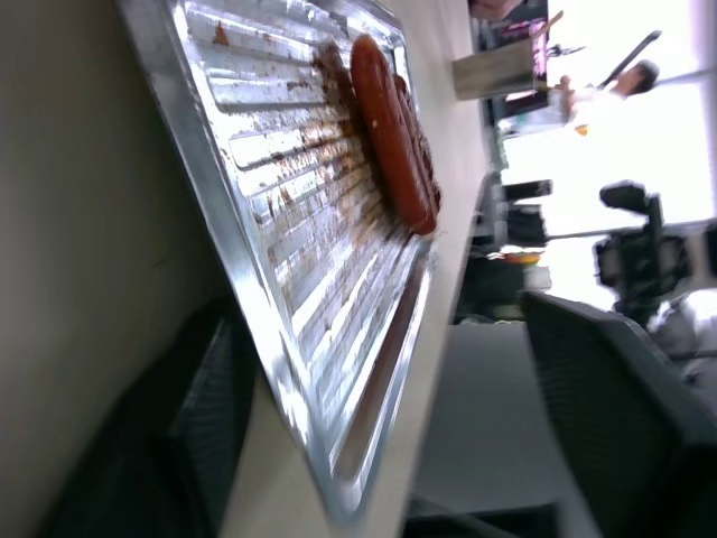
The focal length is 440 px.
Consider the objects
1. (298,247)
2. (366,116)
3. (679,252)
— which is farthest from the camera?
(679,252)

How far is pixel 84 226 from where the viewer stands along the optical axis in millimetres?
67

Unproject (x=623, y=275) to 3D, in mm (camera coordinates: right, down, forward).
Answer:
(211, 3, 350)

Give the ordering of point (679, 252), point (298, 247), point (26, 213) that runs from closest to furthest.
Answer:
point (26, 213)
point (298, 247)
point (679, 252)

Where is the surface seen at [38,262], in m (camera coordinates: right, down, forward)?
(-0.046, -0.001, 0.062)

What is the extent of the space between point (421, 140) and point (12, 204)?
0.18 m

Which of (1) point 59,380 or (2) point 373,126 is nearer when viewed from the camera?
(1) point 59,380

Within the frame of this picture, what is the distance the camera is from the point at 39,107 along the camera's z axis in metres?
0.06

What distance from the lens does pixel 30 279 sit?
0.06m

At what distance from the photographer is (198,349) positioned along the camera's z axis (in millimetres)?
70

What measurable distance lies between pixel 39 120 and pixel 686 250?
0.41 m

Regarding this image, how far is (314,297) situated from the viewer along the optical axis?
119 millimetres

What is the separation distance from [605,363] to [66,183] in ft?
0.28

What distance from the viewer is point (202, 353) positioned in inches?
2.73

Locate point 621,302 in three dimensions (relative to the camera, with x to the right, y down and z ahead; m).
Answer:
(0.214, 0.025, 0.356)

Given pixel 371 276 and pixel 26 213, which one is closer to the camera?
pixel 26 213

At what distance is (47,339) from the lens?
0.06 meters

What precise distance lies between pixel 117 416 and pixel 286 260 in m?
0.05

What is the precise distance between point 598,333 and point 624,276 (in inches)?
12.95

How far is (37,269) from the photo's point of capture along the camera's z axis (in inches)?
2.45

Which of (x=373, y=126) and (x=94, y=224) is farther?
(x=373, y=126)

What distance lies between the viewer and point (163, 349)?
0.07 m

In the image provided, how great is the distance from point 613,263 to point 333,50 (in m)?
0.30
